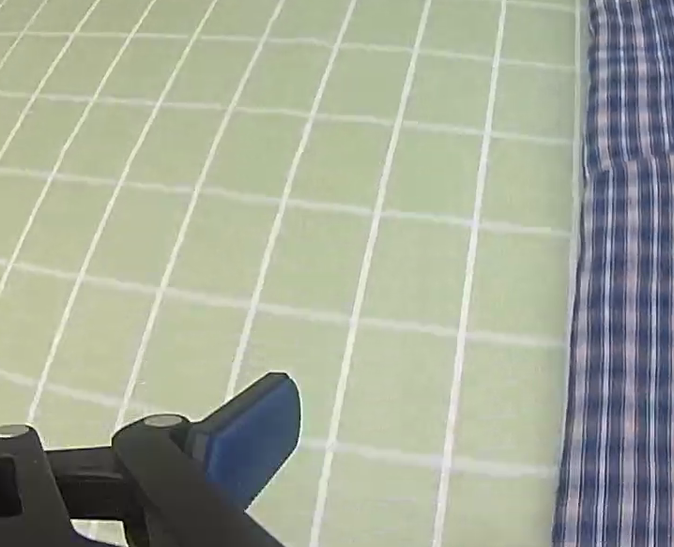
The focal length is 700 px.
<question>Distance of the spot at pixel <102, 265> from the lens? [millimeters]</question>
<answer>The depth is 271mm.</answer>
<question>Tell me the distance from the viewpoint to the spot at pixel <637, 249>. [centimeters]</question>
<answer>It's 22.3cm away.</answer>
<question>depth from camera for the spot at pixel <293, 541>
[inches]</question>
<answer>Looks like 8.3in.</answer>
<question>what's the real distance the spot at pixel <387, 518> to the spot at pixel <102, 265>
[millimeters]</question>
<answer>About 147mm, straight-line.</answer>
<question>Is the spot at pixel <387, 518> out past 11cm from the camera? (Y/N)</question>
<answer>Y</answer>
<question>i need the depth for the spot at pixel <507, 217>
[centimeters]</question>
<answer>I'd estimate 26.1cm.</answer>
